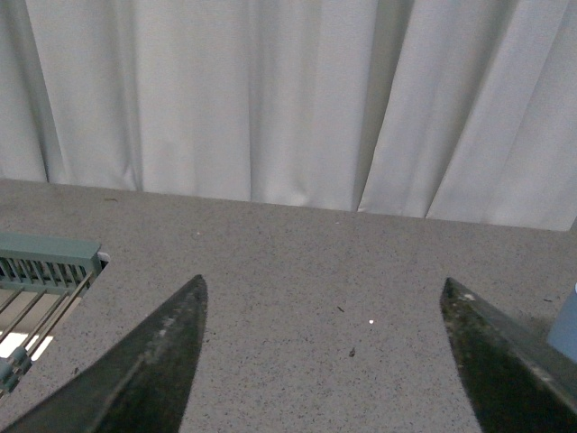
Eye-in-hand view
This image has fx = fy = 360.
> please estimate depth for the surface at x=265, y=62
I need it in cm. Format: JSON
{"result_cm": 54.8}
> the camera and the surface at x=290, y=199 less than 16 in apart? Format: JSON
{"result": false}
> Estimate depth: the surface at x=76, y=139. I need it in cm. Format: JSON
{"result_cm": 62.5}
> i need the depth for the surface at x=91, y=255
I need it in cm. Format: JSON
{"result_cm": 50.3}
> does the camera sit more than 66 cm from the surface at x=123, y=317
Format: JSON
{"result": false}
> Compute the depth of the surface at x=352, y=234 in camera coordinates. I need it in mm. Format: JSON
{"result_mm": 600}
